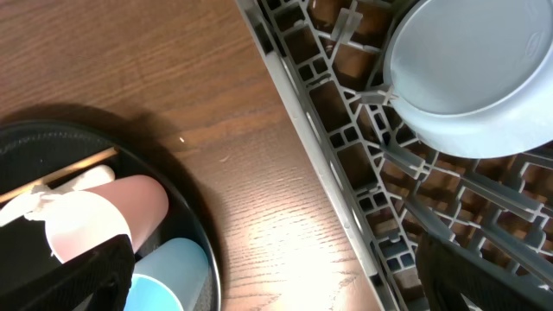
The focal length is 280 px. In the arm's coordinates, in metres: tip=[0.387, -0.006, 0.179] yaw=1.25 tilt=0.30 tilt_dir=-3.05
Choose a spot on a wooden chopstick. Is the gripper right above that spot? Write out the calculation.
Wooden chopstick: pixel (97, 158)
Spot straight below the gripper: (298, 160)
Offset right in the picture ≈ -0.210 m
Offset up in the picture ≈ -0.002 m
Picture right, in the arm's axes = (cos(yaw), sin(yaw)) = (cos(1.25), sin(1.25)) = (0.315, 0.949)
Picture up, in the arm's axes = (-sin(yaw), cos(yaw)) = (-0.949, 0.315)
Move = offset right × picture right + offset up × picture up = -0.210 × (0.315, 0.949) + (-0.002) × (-0.949, 0.315) = (-0.064, -0.200) m
Target = tip + move = (0.387, -0.006) + (-0.064, -0.200) = (0.323, -0.206) m
Distance to move = √((-0.064)² + (-0.200)²) = 0.210 m
Lined up (within 0.02 m)? 0.210 ≥ 0.02, so no
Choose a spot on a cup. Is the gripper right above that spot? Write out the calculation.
Cup: pixel (119, 207)
Spot straight below the gripper: (298, 160)
Offset right in the picture ≈ -0.134 m
Offset up in the picture ≈ -0.027 m
Picture right, in the arm's axes = (cos(yaw), sin(yaw)) = (cos(1.25), sin(1.25)) = (0.315, 0.949)
Picture up, in the arm's axes = (-sin(yaw), cos(yaw)) = (-0.949, 0.315)
Move = offset right × picture right + offset up × picture up = -0.134 × (0.315, 0.949) + (-0.027) × (-0.949, 0.315) = (-0.017, -0.136) m
Target = tip + move = (0.387, -0.006) + (-0.017, -0.136) = (0.370, -0.142) m
Distance to move = √((-0.017)² + (-0.136)²) = 0.137 m
Lined up (within 0.02 m)? 0.137 ≥ 0.02, so no
